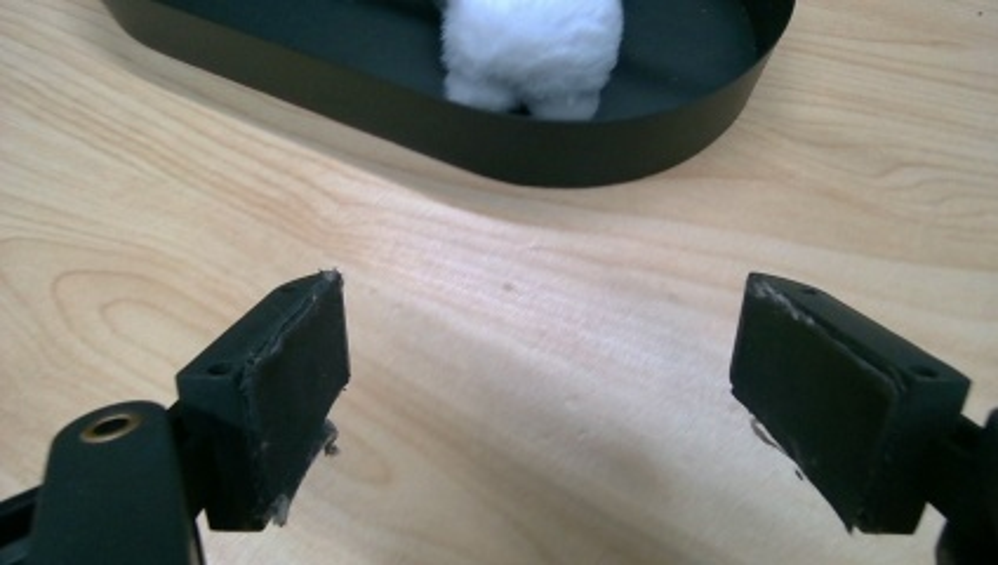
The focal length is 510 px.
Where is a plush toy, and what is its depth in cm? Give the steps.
Position in the image: (530, 50)
Edges: (443, 60), (615, 60)
Size in pixels = 615 - 443 = 172 px
True size: about 5.3 cm
Depth = focal length * true size / size in pixels = 510 * 5.3 / 172 = 15.7 cm
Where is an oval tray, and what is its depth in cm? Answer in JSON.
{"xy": [373, 88], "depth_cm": 16.0}
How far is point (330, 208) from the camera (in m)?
0.168
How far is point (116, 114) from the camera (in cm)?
19.2
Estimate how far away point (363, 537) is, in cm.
12.2
